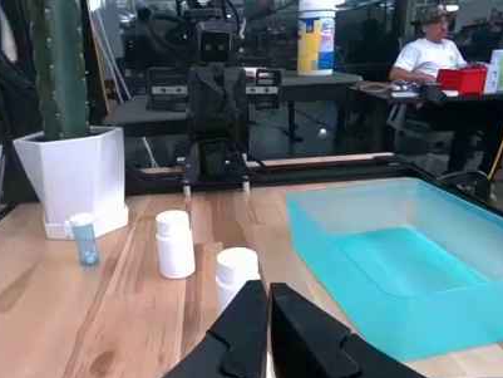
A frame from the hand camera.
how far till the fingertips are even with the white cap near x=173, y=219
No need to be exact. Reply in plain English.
The white cap near x=173, y=219 is 331 mm ahead.

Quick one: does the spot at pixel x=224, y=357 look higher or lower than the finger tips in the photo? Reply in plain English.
In the photo, the spot at pixel x=224, y=357 appears lower than the finger tips.

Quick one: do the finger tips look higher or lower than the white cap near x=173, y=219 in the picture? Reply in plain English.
In the picture, the finger tips appear lower than the white cap near x=173, y=219.

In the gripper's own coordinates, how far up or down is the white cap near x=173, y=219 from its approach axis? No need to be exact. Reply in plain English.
Move 95 mm down.

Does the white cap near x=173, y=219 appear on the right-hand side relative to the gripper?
no

